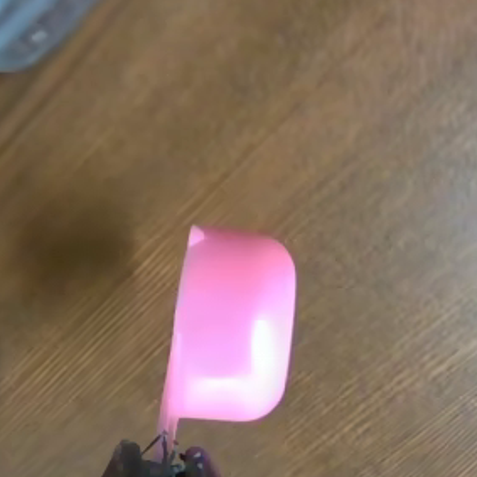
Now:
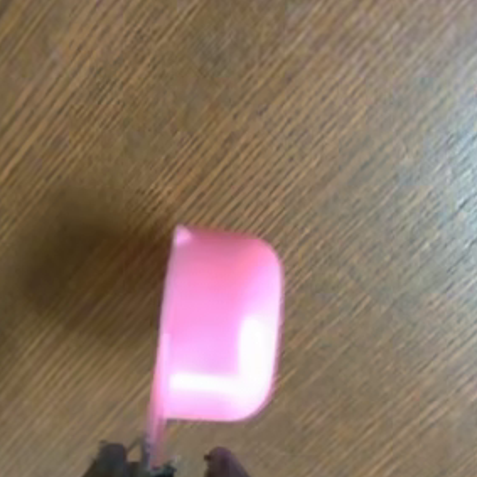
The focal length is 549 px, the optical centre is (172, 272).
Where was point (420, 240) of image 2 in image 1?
[396, 237]
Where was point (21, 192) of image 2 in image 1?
[90, 178]
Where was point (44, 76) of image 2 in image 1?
[116, 94]
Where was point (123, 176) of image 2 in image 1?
[167, 171]
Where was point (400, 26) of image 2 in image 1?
[386, 70]
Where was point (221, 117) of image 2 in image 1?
[244, 131]
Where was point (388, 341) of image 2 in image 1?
[366, 317]
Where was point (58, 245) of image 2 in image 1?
[113, 220]
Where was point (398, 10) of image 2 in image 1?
[385, 59]
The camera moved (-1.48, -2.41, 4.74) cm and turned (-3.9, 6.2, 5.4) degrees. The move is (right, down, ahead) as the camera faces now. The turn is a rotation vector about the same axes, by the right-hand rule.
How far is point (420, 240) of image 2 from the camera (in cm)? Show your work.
Same point in image 1: (396, 237)
Lens distortion: small
Without the rotation = (396, 237) rotated by (3.9, -6.2, -5.4) degrees = (325, 184)
Shift in x = 325 - 420 = -95 px
Pixels from centre = 325 - 172 = 153 px
Depth = (focal length * move right - pixels from centre * move ahead) / shift = (549 * (-1.48) - 153 * 4.74) / (-95) = (-812.52 - 725.22) / (-95) = -1537.74 / (-95) = 16.2 cm
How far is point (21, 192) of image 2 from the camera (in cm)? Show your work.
Same point in image 1: (90, 178)
Lens distortion: small
Without the rotation = (90, 178) rotated by (3.9, -6.2, -5.4) degrees = (16, 148)
Shift in y = 148 - 192 = -44 px
Pixels from centre = 148 - 272 = -124 px
Depth = (focal length * move down - pixels from centre * move ahead) / shift = (549 * (-2.41) - (-124) * 4.74) / (-44) = (-1323.09 - (-587.76)) / (-44) = -735.33 / (-44) = 16.7 cm
